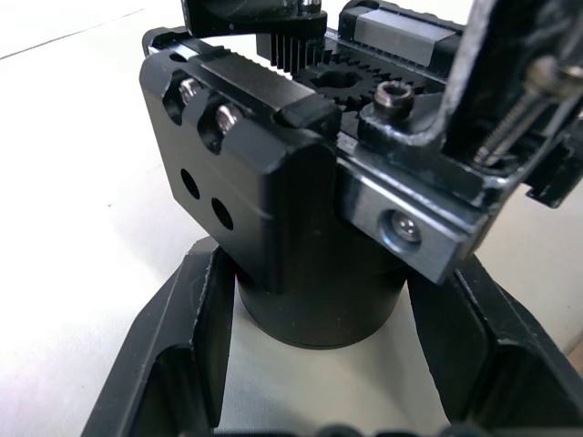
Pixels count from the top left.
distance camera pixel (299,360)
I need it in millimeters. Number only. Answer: 91
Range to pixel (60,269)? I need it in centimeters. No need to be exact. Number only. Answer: 11
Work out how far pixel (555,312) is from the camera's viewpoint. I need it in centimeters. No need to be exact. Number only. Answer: 10
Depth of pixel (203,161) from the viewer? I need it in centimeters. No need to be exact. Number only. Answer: 6
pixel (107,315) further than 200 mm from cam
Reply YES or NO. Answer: NO
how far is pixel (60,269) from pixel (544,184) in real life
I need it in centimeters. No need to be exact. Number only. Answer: 12
